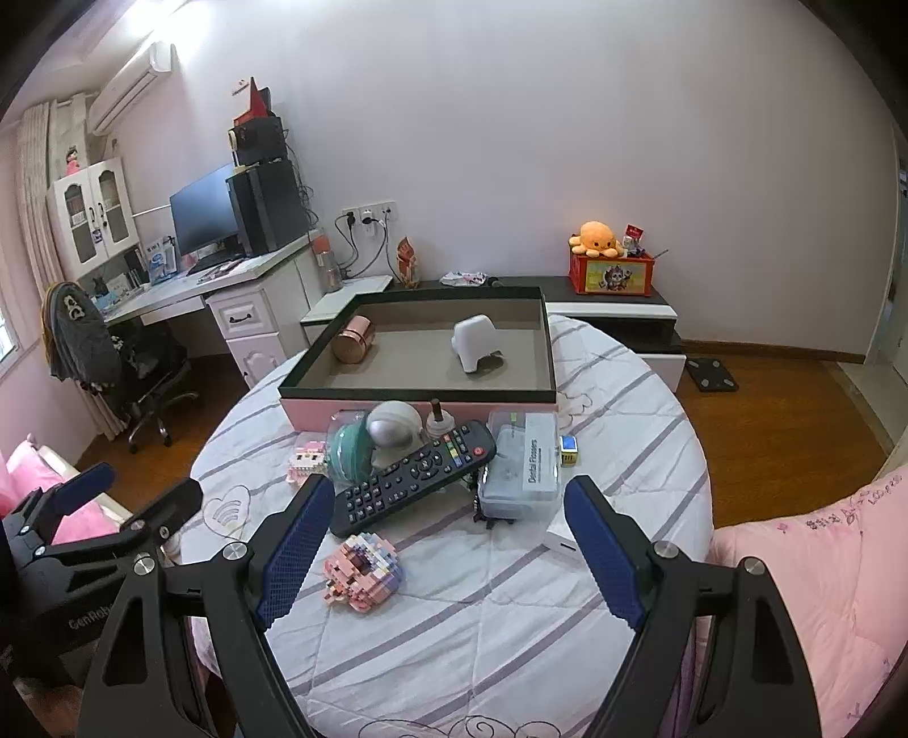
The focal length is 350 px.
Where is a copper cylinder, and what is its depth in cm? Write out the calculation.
Pixel: (353, 338)
Edges: (339, 360), (371, 323)
Apparent span = sqrt((371 - 339)**2 + (360 - 323)**2) = 49 px
Physical span ~ 6.6 cm
Depth = focal length * physical span / apparent span = 350 * 6.6 / 49 = 47.1 cm
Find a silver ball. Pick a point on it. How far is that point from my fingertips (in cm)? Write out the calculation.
Where the fingertips would meet: at (450, 485), depth ~ 12.9 cm
Silver ball: at (393, 426), depth ~ 28.4 cm
Forward = object depth - fingertip depth = 28.4 - 12.9 = 15.5 cm
Right of the fingertips ~ -4.5 cm
Down from the fingertips ~ -0.6 cm
Distance = sqrt(forward**2 + right**2 + down**2) = sqrt(15.5**2 + (-4.5)**2 + (-0.6)**2) = 16.2 cm
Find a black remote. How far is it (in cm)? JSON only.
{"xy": [415, 477], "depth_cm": 26.1}
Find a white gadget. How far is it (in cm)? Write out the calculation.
Pixel: (475, 343)
Edges: (456, 352), (497, 332)
Apparent span = sqrt((497 - 456)**2 + (352 - 332)**2) = 46 px
Physical span ~ 5.4 cm
Depth = focal length * physical span / apparent span = 350 * 5.4 / 46 = 41.1 cm
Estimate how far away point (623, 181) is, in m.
1.14
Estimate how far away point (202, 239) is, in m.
1.35
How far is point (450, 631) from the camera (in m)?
0.19
